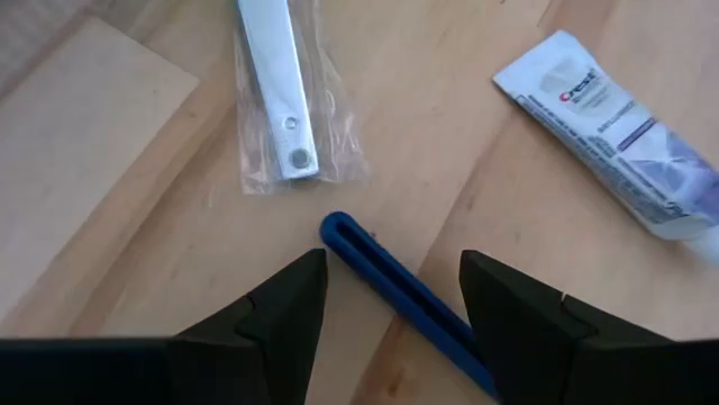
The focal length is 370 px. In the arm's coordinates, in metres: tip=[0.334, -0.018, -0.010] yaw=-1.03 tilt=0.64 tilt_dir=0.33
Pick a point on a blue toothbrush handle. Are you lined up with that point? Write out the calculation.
Blue toothbrush handle: at (382, 276)
Going straight down, the gripper lands at: (395, 269)
Gap right in the picture ~ -0.005 m
Gap up in the picture ~ -0.002 m
Picture right, in the arm's axes = (cos(yaw), sin(yaw)) = (cos(-1.03), sin(-1.03)) = (0.515, -0.857)
Picture up, in the arm's axes = (-sin(yaw), cos(yaw)) = (0.857, 0.515)
Move = gap right * picture right + gap up * picture up = -0.005 * (0.515, -0.857) + (-0.002) * (0.857, 0.515) = (-0.004, 0.003) m
Goal = tip + move = (0.334, -0.018) + (-0.004, 0.003) = (0.330, -0.015) m
Length of the move = sqrt((-0.004)**2 + 0.003**2) = 0.005 m
Lined up (within 0.02 m)? 0.005 < 0.02, so yes
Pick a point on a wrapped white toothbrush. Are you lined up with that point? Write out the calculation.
Wrapped white toothbrush: at (281, 91)
Going straight down, the gripper lands at: (395, 269)
Gap right in the picture ~ -0.038 m
Gap up in the picture ~ 0.054 m
Picture right, in the arm's axes = (cos(yaw), sin(yaw)) = (cos(-1.03), sin(-1.03)) = (0.515, -0.857)
Picture up, in the arm's axes = (-sin(yaw), cos(yaw)) = (0.857, 0.515)
Move = gap right * picture right + gap up * picture up = -0.038 * (0.515, -0.857) + 0.054 * (0.857, 0.515) = (0.027, 0.060) m
Goal = tip + move = (0.334, -0.018) + (0.027, 0.060) = (0.361, 0.042) m
Length of the move = sqrt(0.027**2 + 0.060**2) = 0.066 m
Lined up (within 0.02 m)? 0.066 >= 0.02, so no
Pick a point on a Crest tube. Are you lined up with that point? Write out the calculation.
Crest tube: at (612, 118)
Going straight down, the gripper lands at: (395, 269)
Gap right in the picture ~ 0.073 m
Gap up in the picture ~ 0.050 m
Picture right, in the arm's axes = (cos(yaw), sin(yaw)) = (cos(-1.03), sin(-1.03)) = (0.515, -0.857)
Picture up, in the arm's axes = (-sin(yaw), cos(yaw)) = (0.857, 0.515)
Move = gap right * picture right + gap up * picture up = 0.073 * (0.515, -0.857) + 0.050 * (0.857, 0.515) = (0.080, -0.037) m
Goal = tip + move = (0.334, -0.018) + (0.080, -0.037) = (0.414, -0.055) m
Length of the move = sqrt(0.080**2 + (-0.037)**2) = 0.088 m
Lined up (within 0.02 m)? 0.088 >= 0.02, so no
